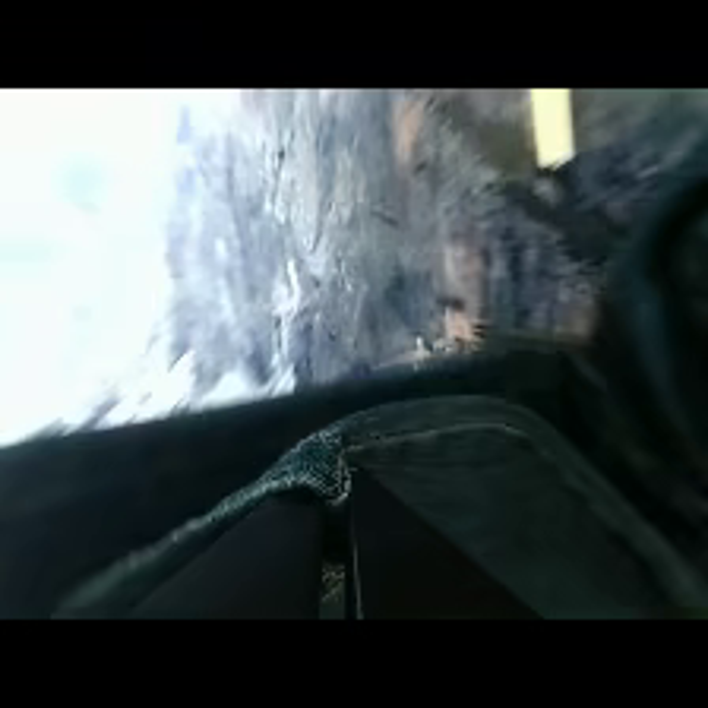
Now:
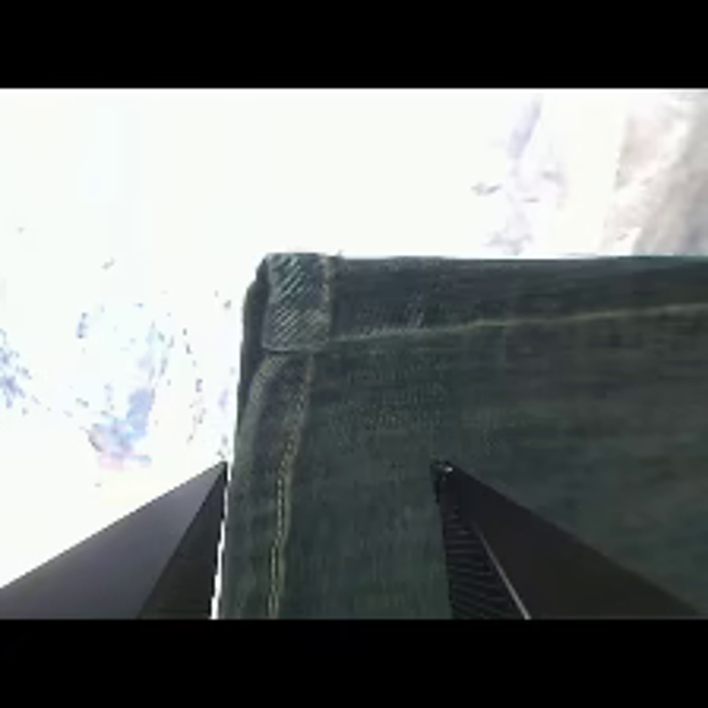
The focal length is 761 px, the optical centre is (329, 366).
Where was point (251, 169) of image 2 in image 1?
out of view
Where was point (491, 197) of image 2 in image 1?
out of view
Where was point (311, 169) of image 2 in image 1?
out of view
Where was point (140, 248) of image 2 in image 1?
out of view
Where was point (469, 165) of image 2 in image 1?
out of view
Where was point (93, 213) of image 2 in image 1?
out of view
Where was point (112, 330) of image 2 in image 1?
out of view
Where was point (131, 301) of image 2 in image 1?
out of view
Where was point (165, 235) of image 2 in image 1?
out of view
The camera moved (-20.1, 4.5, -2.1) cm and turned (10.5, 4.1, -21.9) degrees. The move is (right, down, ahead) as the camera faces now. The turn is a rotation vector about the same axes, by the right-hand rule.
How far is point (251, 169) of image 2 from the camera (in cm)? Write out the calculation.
Match in image 1: out of view, so can't triangulate
Depth ≈ 22.1 cm
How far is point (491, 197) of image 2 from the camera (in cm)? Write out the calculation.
Match in image 1: out of view, so can't triangulate
Depth ≈ 26.1 cm
